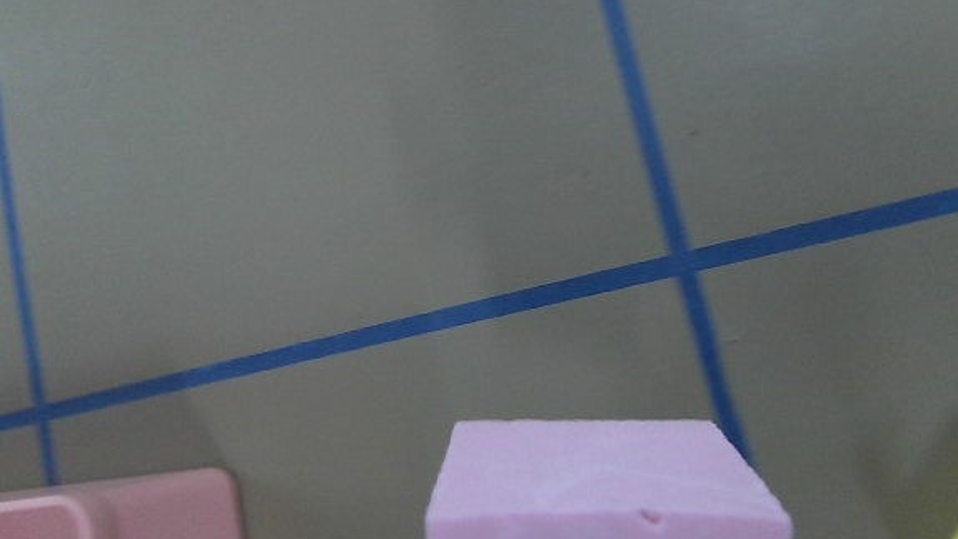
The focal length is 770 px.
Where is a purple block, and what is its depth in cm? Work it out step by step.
Location: (561, 521)
Edges: (426, 521), (790, 521)
Size in the image = 790 − 426 = 364 px
True size ≈ 5.6 cm
Depth = focal length × true size / size in the image = 770 × 5.6 / 364 = 11.8 cm
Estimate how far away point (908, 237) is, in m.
0.319
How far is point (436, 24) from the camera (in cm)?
38.9
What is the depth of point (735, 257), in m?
0.338
